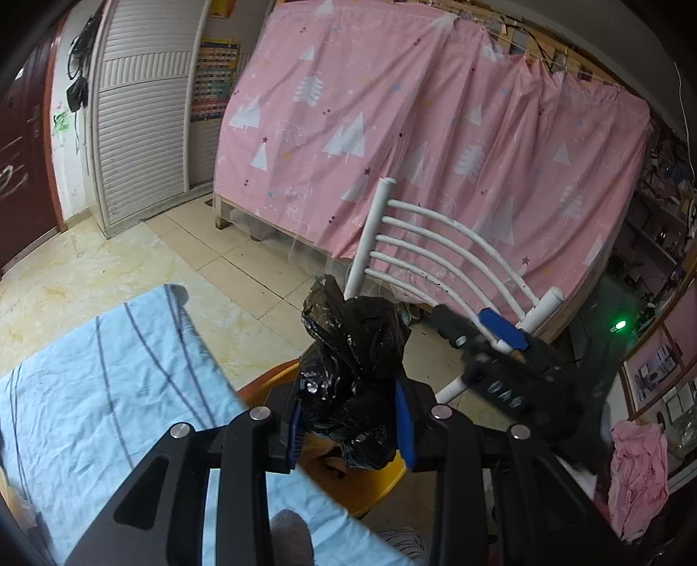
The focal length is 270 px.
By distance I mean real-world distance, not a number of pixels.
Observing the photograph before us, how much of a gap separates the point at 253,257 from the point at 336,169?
0.727 m

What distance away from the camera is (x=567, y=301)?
0.912 meters

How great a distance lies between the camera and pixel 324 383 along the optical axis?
0.095m

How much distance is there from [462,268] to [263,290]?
3.208 feet

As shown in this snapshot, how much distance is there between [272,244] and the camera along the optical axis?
5.111ft

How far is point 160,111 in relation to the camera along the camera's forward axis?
1113mm

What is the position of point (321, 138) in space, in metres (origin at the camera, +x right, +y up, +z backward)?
(-0.131, 0.732, -1.080)

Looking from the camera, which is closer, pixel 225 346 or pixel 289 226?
pixel 225 346

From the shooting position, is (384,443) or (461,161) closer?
(384,443)

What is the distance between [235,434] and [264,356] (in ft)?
3.539

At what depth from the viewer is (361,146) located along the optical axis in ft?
3.376

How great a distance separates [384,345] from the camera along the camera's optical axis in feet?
0.339

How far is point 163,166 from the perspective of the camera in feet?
4.648

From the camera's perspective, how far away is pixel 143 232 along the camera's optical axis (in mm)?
1409

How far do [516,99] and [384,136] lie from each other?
1.945 feet

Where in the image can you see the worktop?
(109, 392)

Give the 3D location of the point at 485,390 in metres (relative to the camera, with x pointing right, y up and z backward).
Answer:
(0.082, -0.057, -0.140)

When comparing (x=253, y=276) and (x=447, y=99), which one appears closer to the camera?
(x=447, y=99)

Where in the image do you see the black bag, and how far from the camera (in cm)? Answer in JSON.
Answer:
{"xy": [353, 370], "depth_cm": 9.6}
